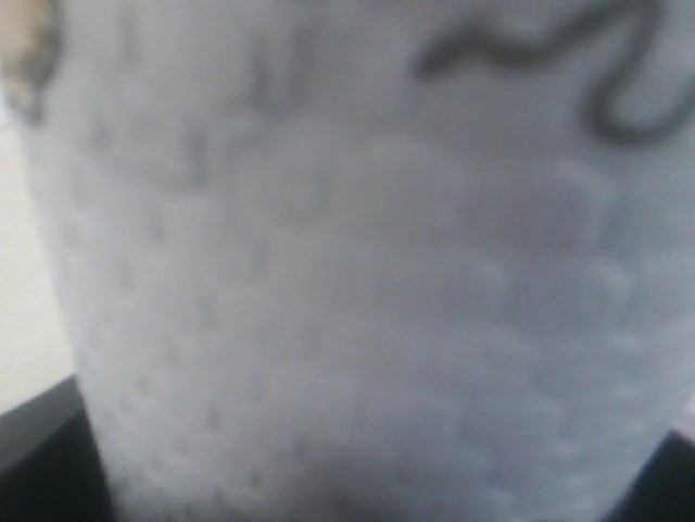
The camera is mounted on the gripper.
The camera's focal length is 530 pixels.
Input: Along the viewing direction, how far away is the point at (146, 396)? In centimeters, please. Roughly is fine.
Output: 6 cm
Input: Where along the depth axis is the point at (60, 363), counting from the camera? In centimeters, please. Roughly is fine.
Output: 27 cm
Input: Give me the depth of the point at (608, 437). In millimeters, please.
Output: 64 mm
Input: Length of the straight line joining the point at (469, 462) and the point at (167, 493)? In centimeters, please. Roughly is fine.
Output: 4 cm
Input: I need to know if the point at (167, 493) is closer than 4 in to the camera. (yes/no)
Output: yes
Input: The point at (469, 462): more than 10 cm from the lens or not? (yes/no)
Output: no
